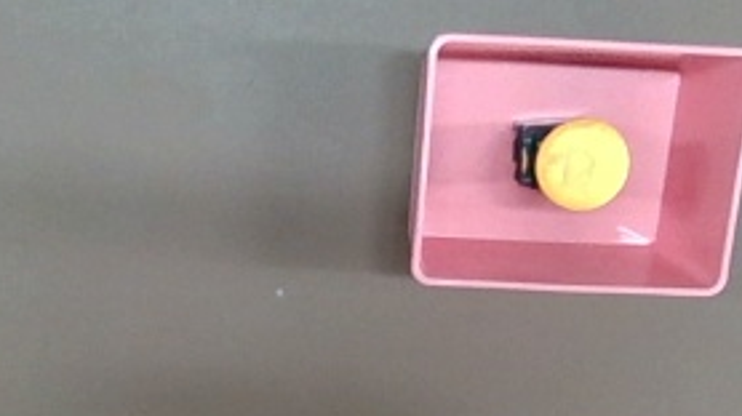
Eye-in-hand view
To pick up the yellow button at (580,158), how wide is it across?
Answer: 4.0 cm
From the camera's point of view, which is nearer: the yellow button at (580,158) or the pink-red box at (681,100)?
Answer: The yellow button
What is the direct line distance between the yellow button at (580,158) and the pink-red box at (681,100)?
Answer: 10.6 cm
